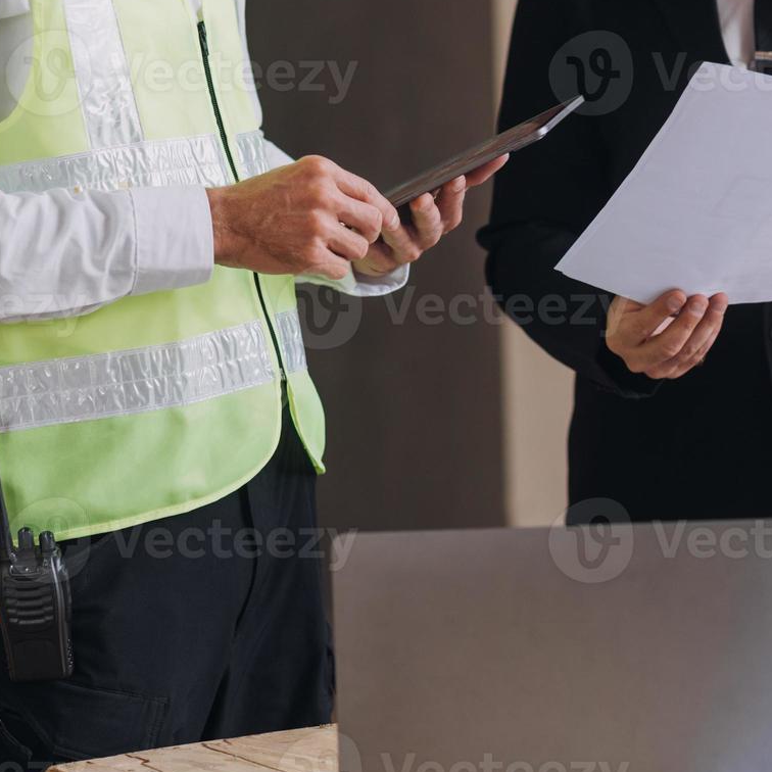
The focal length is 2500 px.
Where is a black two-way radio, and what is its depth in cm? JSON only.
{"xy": [30, 592], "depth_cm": 221.6}
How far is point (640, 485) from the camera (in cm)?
280.1
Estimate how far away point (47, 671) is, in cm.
223.5
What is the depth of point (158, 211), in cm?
225.1
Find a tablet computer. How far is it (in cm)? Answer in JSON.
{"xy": [483, 152], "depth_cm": 224.3}
